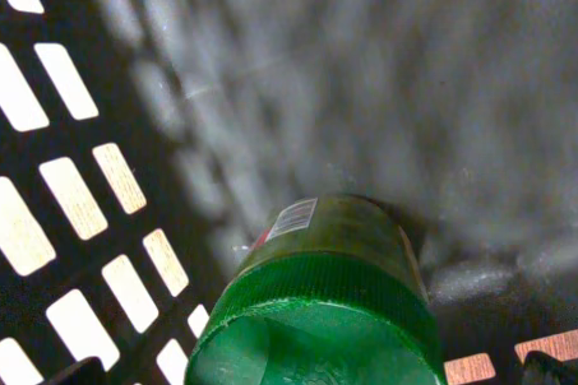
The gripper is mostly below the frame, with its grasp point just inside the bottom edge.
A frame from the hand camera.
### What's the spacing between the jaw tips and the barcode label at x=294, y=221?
From the end effector fingertips to the barcode label at x=294, y=221 it is 5.6 centimetres.

